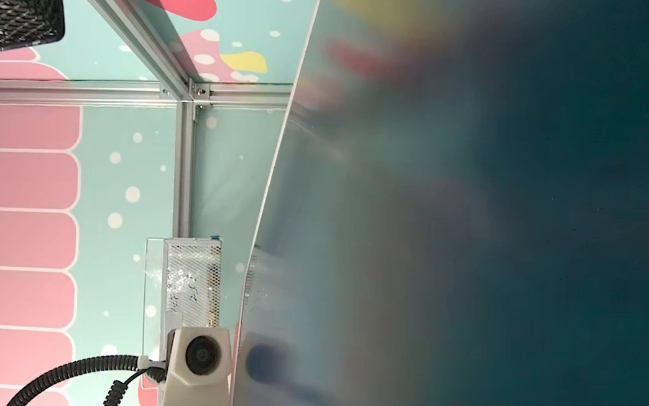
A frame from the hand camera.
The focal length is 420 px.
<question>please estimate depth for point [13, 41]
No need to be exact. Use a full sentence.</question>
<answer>Relative to the camera, point [13, 41] sits at a depth of 212 mm.</answer>
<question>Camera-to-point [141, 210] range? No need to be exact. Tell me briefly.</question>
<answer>The image puts point [141, 210] at a depth of 747 mm.</answer>
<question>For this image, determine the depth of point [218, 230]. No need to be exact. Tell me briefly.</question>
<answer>The z-distance from the camera to point [218, 230] is 753 mm.</answer>
